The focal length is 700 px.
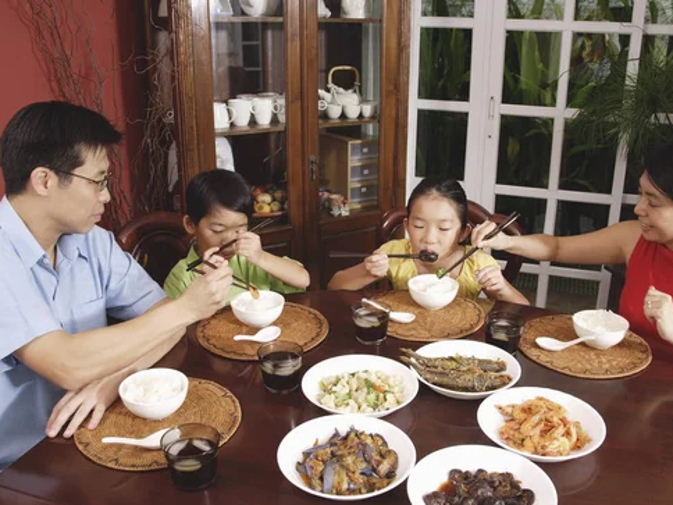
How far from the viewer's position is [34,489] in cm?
122

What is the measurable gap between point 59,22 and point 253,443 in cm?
218

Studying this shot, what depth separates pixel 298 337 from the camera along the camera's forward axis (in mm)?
1765

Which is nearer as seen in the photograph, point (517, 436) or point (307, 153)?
point (517, 436)

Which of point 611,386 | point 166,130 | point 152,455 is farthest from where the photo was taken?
point 166,130

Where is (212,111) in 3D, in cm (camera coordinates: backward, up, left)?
(-296, 59, 52)

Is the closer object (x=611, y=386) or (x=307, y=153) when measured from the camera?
(x=611, y=386)

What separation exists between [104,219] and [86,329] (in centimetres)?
145

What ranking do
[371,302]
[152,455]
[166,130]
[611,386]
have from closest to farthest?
[152,455] → [611,386] → [371,302] → [166,130]

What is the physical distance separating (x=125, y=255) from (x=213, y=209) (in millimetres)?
362

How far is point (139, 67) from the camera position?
320 cm

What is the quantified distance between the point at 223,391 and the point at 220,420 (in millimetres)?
117

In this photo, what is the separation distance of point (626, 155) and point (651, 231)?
5.08 ft

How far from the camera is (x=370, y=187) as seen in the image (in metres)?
3.54

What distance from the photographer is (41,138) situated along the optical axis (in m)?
1.55

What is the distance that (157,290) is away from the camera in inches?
76.7

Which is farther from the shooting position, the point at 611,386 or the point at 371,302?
the point at 371,302

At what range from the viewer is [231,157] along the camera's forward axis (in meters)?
3.15

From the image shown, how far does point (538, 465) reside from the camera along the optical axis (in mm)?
1272

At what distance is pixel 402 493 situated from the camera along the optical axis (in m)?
1.20

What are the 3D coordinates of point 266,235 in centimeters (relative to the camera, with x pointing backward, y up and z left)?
(-321, 8, 32)

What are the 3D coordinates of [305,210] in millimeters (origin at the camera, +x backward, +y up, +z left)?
(-3324, 199, 148)

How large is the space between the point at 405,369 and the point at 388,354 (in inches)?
5.3
